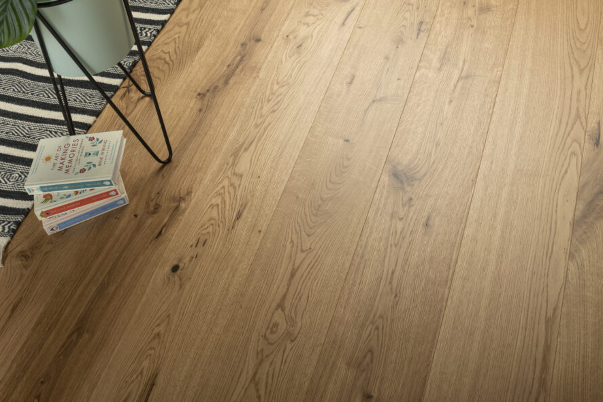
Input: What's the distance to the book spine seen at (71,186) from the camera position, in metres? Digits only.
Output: 1.658
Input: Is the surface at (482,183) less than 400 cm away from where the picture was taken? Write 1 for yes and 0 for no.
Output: 1
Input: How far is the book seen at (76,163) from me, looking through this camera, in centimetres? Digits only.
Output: 167.2
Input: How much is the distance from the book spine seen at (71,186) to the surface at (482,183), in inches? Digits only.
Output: 35.5
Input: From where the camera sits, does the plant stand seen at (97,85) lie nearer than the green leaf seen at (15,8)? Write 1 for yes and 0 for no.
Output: 0
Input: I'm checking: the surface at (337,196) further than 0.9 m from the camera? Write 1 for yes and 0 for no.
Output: 1
